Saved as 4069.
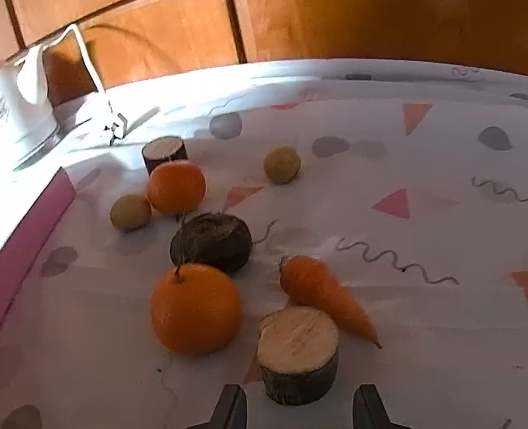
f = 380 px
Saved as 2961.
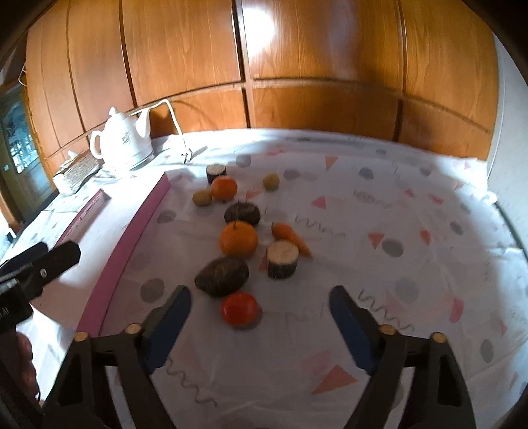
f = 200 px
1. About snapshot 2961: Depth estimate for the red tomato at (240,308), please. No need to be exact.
0.15 metres
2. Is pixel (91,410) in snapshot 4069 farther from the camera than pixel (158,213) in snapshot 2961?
no
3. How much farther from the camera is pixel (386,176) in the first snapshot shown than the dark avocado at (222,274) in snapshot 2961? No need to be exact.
0.08 metres
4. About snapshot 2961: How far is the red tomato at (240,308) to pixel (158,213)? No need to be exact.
0.21 metres
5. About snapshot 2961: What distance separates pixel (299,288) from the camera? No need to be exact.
0.18 metres
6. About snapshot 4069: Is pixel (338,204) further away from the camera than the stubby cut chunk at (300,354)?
yes
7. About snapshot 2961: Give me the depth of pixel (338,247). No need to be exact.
0.22 metres
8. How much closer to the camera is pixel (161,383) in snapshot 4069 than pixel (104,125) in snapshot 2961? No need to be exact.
0.40 metres
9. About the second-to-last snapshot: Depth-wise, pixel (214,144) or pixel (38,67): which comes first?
pixel (214,144)
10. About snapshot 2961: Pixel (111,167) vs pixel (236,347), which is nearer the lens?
pixel (236,347)
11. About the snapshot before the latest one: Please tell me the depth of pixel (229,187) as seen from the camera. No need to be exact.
0.27 metres
